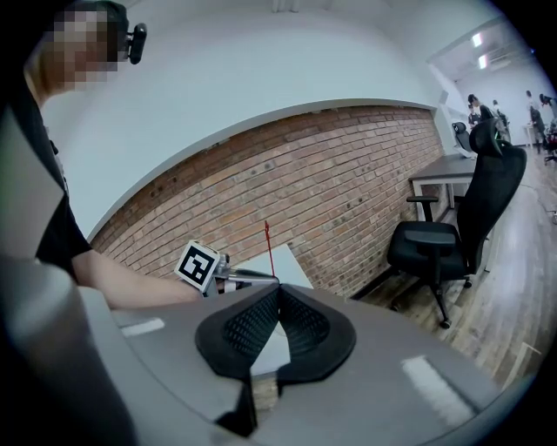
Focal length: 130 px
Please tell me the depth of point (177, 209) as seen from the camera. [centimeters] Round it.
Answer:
Close to 66 cm.
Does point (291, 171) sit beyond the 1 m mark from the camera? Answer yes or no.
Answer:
no
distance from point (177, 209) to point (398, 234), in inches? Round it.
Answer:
Estimated: 58 in.
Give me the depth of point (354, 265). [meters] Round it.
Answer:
Its depth is about 0.88 m.
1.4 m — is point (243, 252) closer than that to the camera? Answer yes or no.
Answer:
yes
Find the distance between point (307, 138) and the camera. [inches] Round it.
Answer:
About 28 in from the camera.
